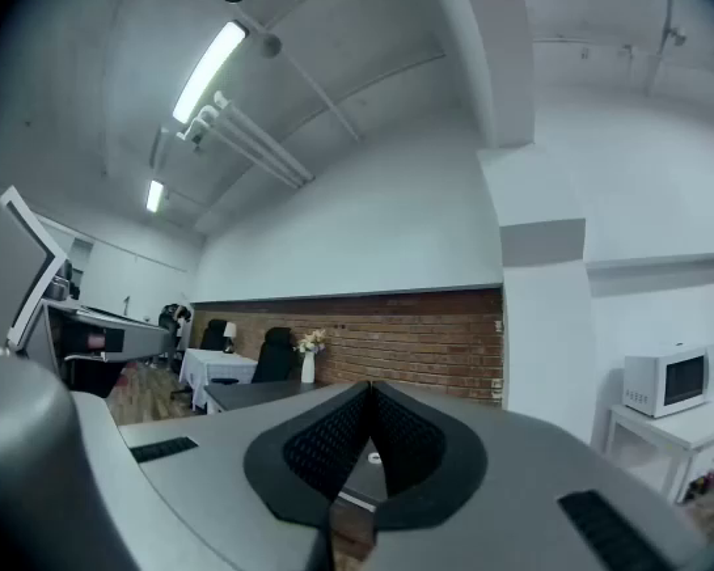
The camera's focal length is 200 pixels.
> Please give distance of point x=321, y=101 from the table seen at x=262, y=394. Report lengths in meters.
I'd say 2.41m.
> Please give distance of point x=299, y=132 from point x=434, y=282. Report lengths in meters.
I'd say 2.11m.
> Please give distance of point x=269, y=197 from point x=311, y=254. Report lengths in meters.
I'd say 1.63m.
